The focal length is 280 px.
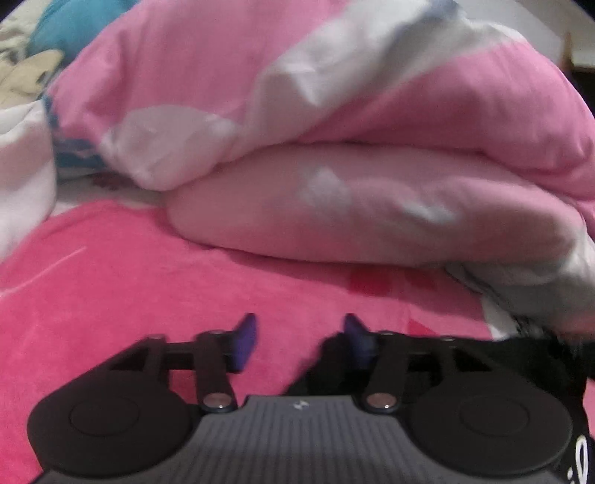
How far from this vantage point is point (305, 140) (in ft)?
0.58

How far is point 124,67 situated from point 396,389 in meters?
0.26

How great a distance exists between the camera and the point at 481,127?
153 mm

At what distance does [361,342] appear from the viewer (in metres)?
0.10

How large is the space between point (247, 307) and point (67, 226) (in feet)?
0.56

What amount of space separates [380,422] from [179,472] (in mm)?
44

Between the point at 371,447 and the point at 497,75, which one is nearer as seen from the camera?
the point at 371,447

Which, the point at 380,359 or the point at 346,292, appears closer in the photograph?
the point at 380,359

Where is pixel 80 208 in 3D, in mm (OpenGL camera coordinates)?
(-191, 41, -184)

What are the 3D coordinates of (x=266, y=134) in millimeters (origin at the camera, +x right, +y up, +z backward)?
(-21, 78, -167)

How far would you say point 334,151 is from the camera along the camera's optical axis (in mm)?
180

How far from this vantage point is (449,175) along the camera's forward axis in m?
0.18

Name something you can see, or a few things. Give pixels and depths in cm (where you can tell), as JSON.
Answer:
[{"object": "pink bed sheet", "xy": [130, 279], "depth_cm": 16.1}, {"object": "black garment", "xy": [528, 357]}]

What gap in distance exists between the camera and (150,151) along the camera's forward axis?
18.5cm

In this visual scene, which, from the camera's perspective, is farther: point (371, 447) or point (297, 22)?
point (297, 22)

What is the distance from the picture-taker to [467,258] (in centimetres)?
24.8

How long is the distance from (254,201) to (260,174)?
20mm

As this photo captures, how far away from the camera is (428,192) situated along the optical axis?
0.18 metres
